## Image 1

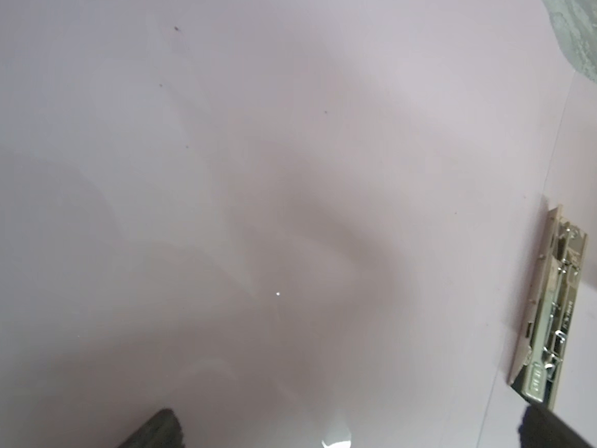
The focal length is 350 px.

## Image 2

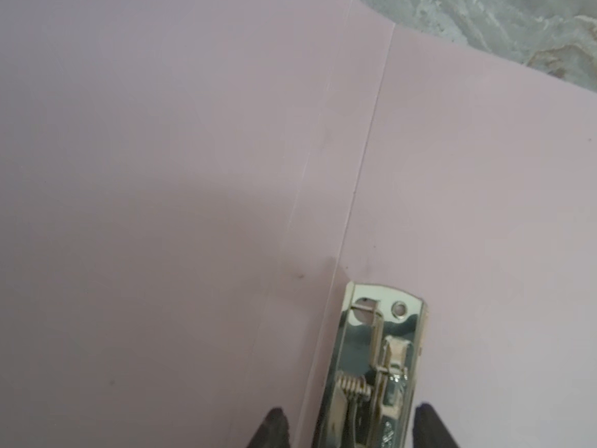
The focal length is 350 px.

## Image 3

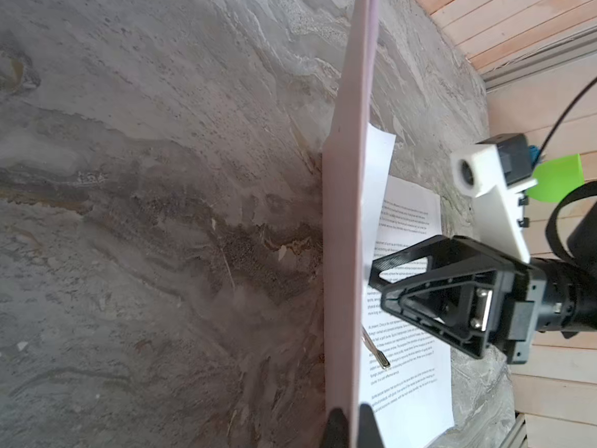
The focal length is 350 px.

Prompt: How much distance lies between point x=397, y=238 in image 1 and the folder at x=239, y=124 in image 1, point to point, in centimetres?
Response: 8.2 centimetres.

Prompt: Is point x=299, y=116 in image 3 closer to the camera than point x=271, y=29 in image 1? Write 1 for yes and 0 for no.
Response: 0

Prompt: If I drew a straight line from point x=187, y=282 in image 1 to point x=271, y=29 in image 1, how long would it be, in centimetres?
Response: 10.6 centimetres.

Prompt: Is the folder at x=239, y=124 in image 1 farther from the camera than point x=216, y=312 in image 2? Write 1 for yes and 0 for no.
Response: 1

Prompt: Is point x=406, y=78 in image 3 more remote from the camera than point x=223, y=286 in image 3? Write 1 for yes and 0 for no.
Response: 1

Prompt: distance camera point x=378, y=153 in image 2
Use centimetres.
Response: 13.4 centimetres.

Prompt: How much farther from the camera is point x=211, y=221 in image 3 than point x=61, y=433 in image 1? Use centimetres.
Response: 13.4 centimetres.

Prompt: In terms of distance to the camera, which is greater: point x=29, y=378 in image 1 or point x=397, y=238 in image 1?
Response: Point x=397, y=238 in image 1.

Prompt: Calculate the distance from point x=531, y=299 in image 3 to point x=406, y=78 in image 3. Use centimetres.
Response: 36.4 centimetres.

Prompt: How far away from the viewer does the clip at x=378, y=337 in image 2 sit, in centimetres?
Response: 11.8 centimetres.

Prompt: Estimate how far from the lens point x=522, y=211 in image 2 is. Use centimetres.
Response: 13.6 centimetres.

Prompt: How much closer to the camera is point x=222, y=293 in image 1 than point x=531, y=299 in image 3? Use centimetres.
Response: 7.1 centimetres.

